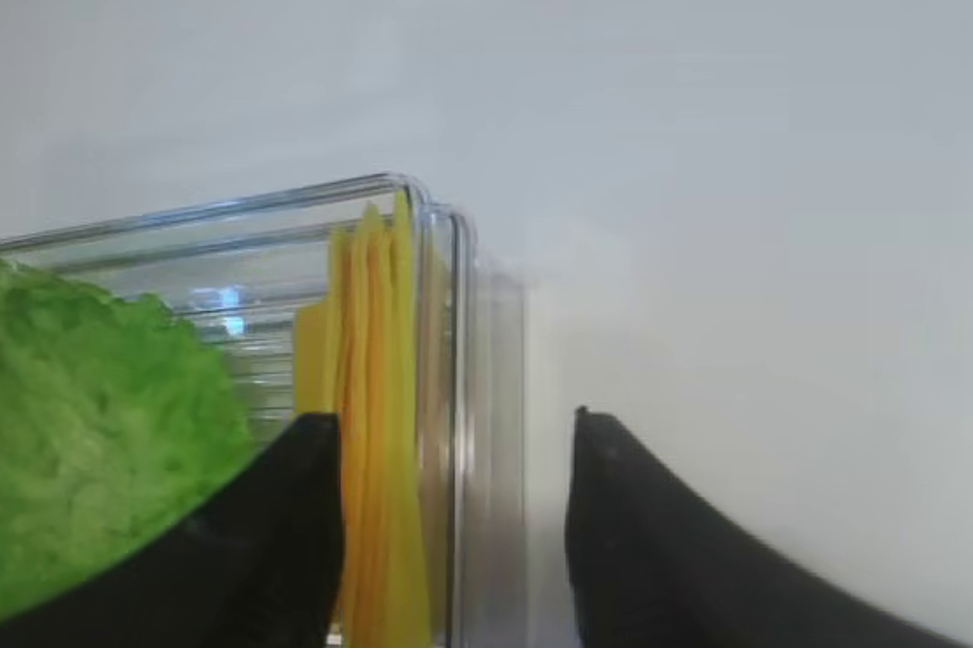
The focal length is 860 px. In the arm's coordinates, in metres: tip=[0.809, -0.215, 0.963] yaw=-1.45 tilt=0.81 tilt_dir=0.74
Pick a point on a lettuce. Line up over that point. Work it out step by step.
Lettuce: pixel (67, 415)
Spot straight below the gripper: (701, 500)
Error right in the picture: about -0.191 m
Error up in the picture: about 0.028 m
Picture right, in the arm's axes = (cos(yaw), sin(yaw)) = (cos(-1.45), sin(-1.45)) = (0.121, -0.993)
Picture up, in the arm's axes = (-sin(yaw), cos(yaw)) = (0.993, 0.121)
Move = error right * picture right + error up * picture up = -0.191 * (0.121, -0.993) + 0.028 * (0.993, 0.121) = (0.005, 0.193) m
New position = tip + move = (0.809, -0.215) + (0.005, 0.193) = (0.814, -0.022) m
Length of the move = sqrt(0.005^2 + 0.193^2) = 0.193 m
Lined up to begin with (within 0.02 m)? 0.193 >= 0.02, so no
